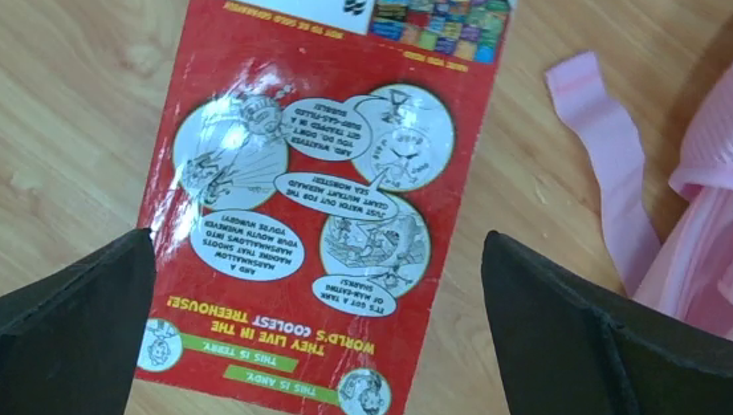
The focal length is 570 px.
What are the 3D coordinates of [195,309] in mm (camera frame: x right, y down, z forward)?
(-72, 43, 237)

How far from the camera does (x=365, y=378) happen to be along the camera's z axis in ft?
0.82

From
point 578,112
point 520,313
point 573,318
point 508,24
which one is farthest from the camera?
point 578,112

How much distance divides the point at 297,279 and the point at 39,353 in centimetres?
15.8

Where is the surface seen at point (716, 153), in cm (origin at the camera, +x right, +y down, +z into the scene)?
(14.0, -2.2, 23.9)

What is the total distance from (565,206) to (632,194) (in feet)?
0.10

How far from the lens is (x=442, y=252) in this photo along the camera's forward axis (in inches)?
9.48

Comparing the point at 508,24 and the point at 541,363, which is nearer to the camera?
the point at 541,363

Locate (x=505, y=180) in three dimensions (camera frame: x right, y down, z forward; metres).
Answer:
(0.064, -0.013, 0.271)

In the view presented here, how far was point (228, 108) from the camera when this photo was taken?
22.8 cm

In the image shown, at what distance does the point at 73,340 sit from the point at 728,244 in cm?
25.1

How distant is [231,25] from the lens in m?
0.22

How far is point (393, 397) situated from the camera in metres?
0.25

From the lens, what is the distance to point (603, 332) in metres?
0.09

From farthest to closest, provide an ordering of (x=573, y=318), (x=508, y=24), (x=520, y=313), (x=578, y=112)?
(x=578, y=112)
(x=508, y=24)
(x=520, y=313)
(x=573, y=318)

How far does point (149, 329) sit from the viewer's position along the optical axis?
0.24 meters

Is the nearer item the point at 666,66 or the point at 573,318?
the point at 573,318

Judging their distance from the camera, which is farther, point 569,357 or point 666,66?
point 666,66

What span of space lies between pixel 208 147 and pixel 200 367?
0.306 ft

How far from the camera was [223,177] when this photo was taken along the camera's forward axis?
0.759ft

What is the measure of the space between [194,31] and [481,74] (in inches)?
4.65

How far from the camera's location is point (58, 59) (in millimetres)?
229

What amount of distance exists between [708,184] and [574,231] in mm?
59
